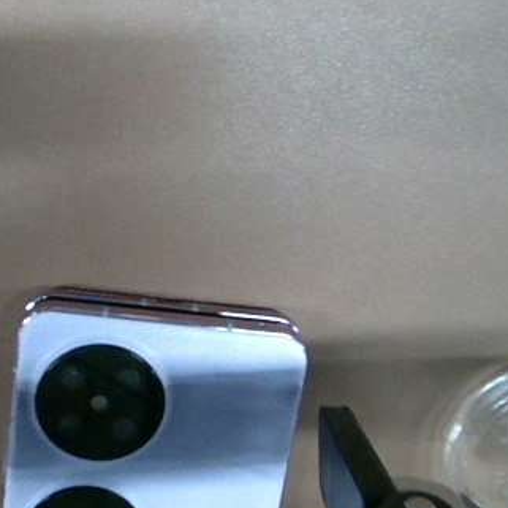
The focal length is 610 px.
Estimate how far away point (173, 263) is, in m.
0.166
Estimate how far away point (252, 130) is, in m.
0.160
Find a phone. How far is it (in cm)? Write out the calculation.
Location: (155, 404)
Edge pixels: (10, 428), (289, 456)
Size in pixels = √((289 − 10)² + (456 − 428)²) = 280 px
Real size ≈ 7.5 cm
Depth = focal length × real size ÷ size in pixels = 610 × 7.5 ÷ 280 = 16.3 cm
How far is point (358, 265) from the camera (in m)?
0.169
